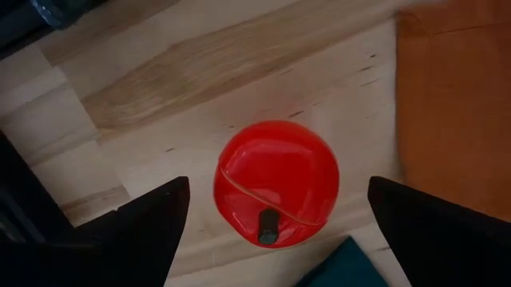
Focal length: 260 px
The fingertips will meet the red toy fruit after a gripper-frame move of 0 centimetres to the left, 1 centimetre up and 1 centimetre back.
